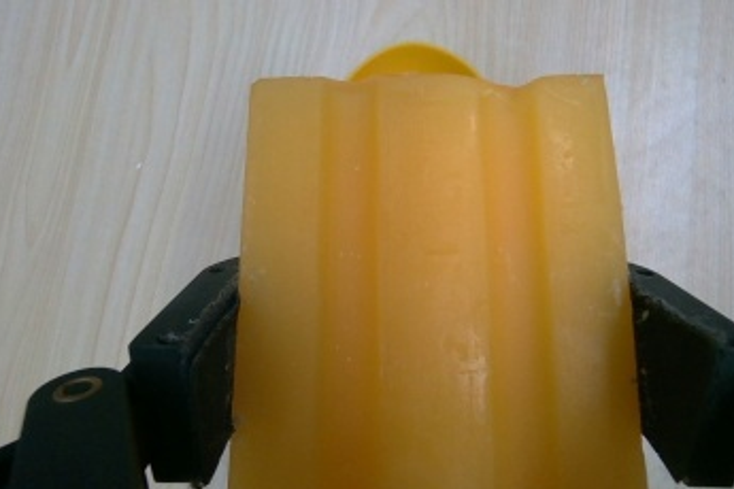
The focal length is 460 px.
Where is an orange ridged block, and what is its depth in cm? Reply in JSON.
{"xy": [437, 368], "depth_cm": 7.4}
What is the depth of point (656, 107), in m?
0.206
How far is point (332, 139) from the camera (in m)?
0.083
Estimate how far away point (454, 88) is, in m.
0.081
